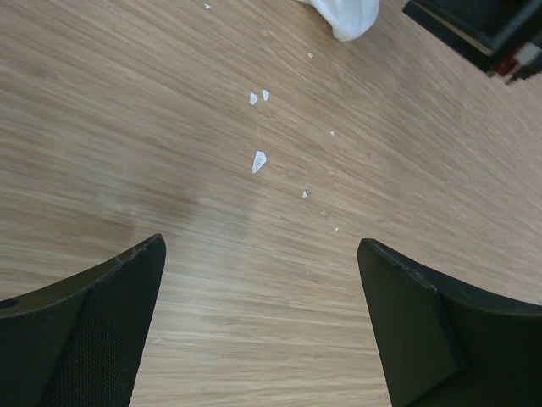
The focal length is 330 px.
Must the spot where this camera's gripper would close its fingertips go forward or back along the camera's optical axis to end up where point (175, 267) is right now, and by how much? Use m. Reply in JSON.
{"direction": "forward", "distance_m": 0.051}

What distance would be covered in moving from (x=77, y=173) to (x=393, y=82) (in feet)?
0.86

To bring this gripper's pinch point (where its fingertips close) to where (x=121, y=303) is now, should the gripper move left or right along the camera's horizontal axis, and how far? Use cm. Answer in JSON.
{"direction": "left", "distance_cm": 4.4}

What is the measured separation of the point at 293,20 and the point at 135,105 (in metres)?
0.13

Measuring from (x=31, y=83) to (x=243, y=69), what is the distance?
0.12m

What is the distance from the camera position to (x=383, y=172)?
298 mm

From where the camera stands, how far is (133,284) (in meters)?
0.11

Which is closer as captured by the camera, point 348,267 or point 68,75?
point 68,75

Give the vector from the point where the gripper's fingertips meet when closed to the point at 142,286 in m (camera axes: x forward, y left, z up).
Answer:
(-0.028, 0.044, -0.011)

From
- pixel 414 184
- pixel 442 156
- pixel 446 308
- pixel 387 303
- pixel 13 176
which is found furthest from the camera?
pixel 442 156

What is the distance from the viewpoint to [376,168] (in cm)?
29.3

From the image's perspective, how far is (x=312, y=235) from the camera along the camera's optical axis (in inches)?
10.17

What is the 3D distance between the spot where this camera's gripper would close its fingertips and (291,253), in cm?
10.2

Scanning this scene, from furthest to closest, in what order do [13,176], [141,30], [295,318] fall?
[295,318] > [141,30] > [13,176]

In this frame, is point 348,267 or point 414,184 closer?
point 348,267

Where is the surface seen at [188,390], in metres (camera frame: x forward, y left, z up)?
(0.211, 0.053, -0.118)

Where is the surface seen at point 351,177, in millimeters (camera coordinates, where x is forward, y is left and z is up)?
(277, -67, 23)

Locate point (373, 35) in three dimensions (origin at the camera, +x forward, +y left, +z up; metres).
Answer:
(0.278, -0.086, 0.143)

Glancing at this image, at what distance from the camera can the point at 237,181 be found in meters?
0.22

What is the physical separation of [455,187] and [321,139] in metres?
0.20

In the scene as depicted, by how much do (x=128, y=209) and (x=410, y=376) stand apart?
155 millimetres

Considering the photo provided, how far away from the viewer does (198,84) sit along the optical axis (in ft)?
0.65

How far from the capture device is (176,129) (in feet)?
0.64

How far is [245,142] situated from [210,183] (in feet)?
0.12

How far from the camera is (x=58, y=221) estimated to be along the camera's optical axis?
16.5cm

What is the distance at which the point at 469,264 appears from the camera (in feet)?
1.31
